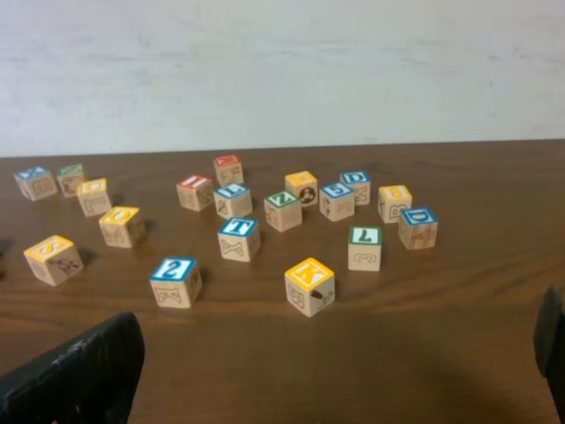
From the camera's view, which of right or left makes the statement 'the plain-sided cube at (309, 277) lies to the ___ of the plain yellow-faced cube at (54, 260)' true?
right
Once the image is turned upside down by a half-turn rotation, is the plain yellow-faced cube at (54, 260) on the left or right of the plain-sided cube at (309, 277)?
right
